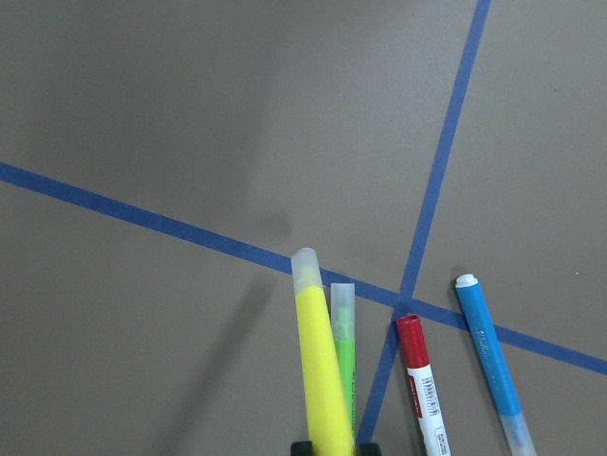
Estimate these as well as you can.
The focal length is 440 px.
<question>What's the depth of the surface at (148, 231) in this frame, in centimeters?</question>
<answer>27.0 cm</answer>
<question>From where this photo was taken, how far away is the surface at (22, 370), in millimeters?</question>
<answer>252 mm</answer>
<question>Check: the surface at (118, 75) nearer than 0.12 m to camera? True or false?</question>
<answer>false</answer>
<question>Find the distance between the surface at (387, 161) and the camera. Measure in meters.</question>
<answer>0.304 m</answer>
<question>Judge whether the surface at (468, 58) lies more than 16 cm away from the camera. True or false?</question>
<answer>true</answer>
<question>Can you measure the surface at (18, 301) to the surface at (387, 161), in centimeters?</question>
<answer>24.3 cm</answer>
